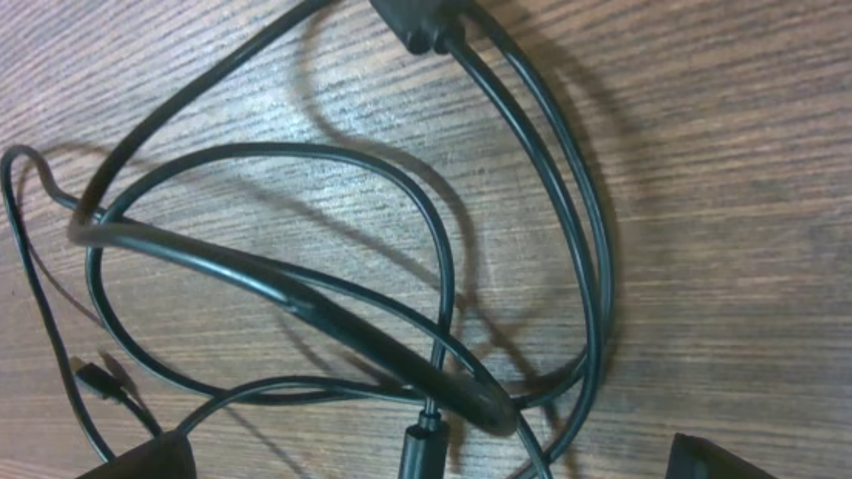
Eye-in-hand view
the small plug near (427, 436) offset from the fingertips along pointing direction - 1.1in
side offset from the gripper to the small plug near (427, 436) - 0.1in to the left
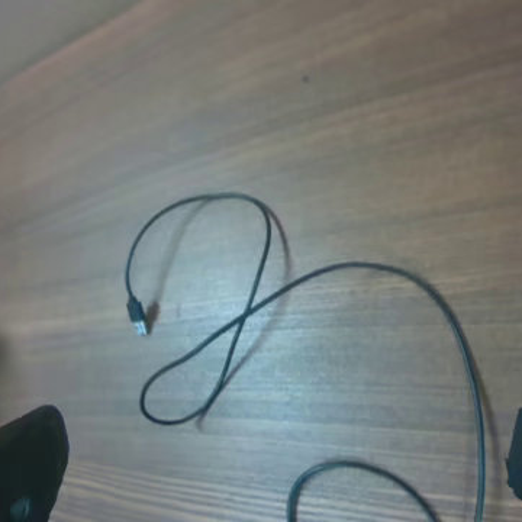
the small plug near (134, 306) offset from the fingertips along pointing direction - 11.8in
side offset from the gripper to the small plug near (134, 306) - 5.9in to the left
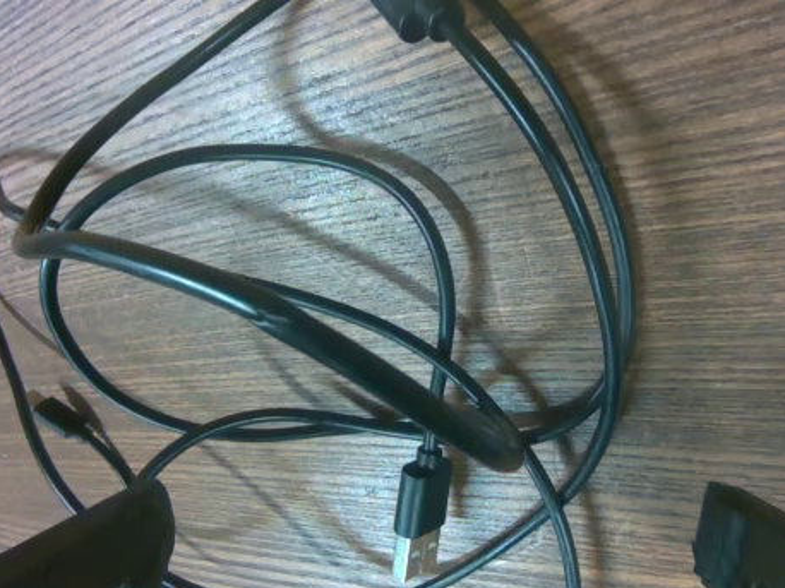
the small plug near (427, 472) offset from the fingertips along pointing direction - 1.2in
